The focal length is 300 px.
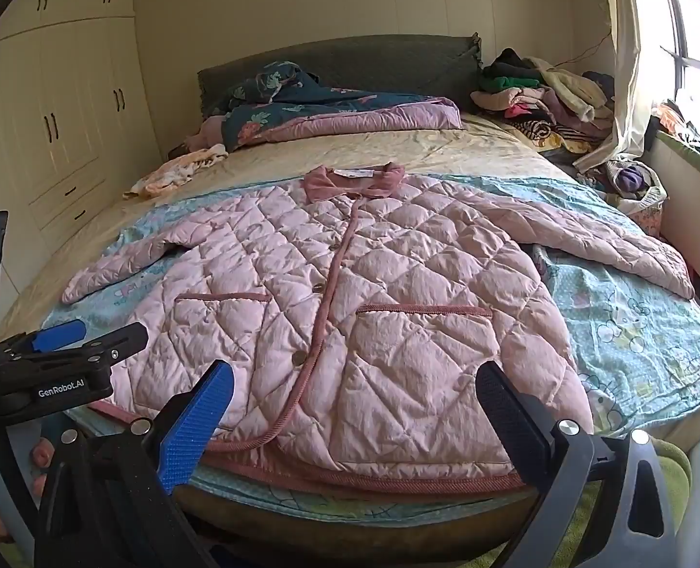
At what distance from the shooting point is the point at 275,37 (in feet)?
5.514

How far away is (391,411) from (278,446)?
3.97 inches

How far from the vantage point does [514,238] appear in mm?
414

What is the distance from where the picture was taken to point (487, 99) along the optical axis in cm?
149.4

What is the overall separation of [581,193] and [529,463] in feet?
2.753

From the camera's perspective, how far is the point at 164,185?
1.001 metres

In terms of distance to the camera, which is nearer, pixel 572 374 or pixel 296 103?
pixel 572 374

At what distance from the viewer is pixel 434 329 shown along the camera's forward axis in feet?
0.916

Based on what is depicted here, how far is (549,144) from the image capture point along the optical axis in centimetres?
128.7

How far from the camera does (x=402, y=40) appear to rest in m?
1.552

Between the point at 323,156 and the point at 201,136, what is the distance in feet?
3.623

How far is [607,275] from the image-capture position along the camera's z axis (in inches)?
12.92

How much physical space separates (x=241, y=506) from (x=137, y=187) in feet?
4.605

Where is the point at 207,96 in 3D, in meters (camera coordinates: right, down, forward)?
(-1.143, -1.482, 1.816)

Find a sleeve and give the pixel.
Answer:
[615,244]

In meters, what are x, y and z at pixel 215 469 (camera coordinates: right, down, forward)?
(-0.132, 0.180, 0.225)

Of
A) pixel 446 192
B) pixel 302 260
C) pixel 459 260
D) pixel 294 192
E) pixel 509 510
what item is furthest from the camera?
pixel 294 192

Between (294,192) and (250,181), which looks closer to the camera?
(294,192)
